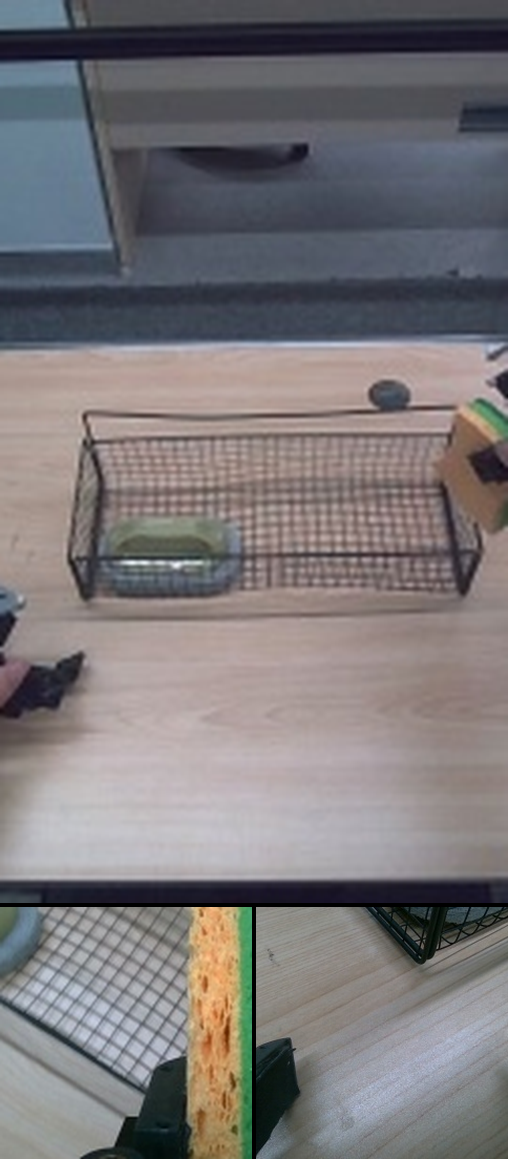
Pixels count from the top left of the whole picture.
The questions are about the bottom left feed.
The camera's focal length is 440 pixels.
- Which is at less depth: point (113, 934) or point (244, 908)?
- Point (244, 908)
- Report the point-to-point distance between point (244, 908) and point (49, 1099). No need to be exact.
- Roughly 266 millimetres
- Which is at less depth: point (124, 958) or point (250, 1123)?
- Point (250, 1123)
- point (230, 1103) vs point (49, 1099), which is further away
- Point (49, 1099)
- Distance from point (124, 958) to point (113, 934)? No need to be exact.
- Roughly 23 millimetres
